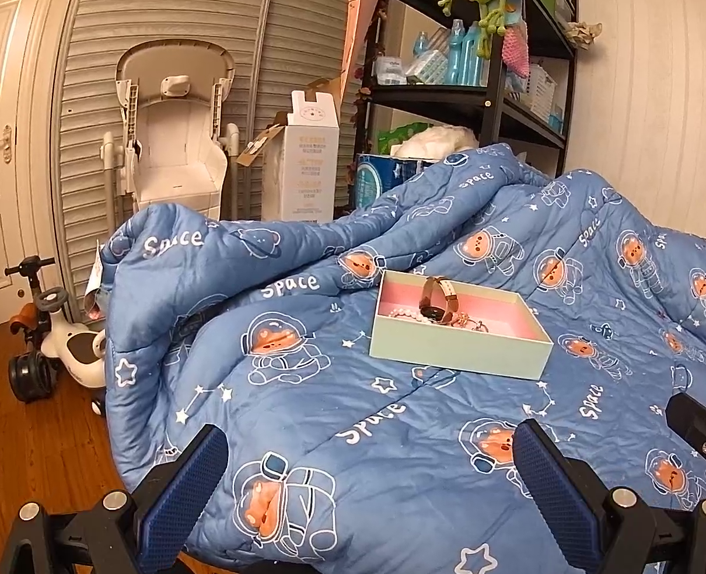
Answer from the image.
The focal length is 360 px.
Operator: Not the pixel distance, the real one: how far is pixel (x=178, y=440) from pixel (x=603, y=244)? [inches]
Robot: 28.0 inches
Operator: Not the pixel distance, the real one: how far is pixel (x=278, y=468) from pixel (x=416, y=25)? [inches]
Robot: 92.7 inches
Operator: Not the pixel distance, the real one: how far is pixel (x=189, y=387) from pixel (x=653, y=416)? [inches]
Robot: 20.1 inches
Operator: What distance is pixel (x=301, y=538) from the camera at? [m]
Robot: 0.193 meters
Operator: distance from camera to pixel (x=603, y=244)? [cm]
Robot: 54.3 centimeters
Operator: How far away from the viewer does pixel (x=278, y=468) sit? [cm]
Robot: 23.0 centimeters
